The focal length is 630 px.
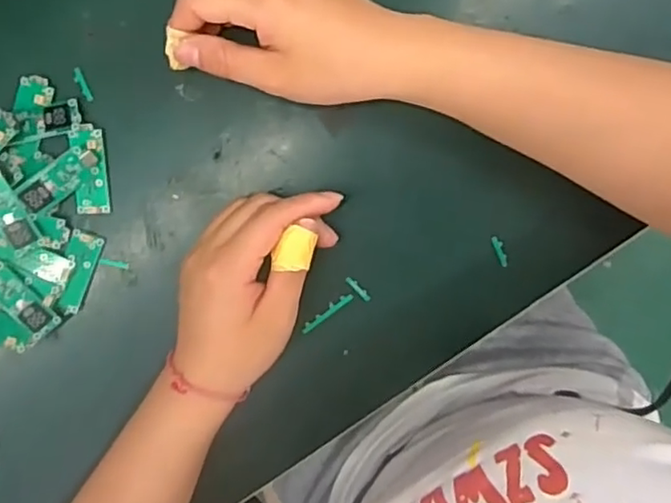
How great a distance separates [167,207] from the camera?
0.378 meters

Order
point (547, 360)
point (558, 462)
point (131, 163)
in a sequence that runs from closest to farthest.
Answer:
point (558, 462) → point (131, 163) → point (547, 360)

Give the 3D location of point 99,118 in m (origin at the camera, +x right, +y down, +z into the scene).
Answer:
(-0.137, -0.077, 0.368)

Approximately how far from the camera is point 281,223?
12.85 inches

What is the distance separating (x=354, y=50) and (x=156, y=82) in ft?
0.408

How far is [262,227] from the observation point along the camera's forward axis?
0.323 m

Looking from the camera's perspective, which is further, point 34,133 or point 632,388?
point 632,388

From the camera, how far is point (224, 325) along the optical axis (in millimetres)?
321

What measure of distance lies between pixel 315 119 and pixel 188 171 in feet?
0.267

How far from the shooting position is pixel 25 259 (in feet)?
1.202

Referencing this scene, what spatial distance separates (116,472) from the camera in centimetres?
35.3

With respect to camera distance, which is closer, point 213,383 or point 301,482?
point 213,383

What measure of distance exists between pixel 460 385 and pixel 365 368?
0.431 ft

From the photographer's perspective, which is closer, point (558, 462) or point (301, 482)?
point (558, 462)

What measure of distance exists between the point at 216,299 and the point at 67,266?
117 millimetres

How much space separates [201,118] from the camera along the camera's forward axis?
368 mm

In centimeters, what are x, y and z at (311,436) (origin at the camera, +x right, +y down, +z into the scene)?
(-1.5, 11.7, 39.5)

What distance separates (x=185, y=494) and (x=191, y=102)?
0.758ft

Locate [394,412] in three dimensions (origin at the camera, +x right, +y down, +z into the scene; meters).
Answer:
(0.047, 0.130, 0.506)

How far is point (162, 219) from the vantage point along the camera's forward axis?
0.379m

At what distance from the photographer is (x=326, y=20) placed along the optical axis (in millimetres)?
305

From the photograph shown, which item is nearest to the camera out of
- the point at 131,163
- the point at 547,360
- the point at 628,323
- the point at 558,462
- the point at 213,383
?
the point at 558,462

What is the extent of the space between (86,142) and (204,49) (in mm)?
97
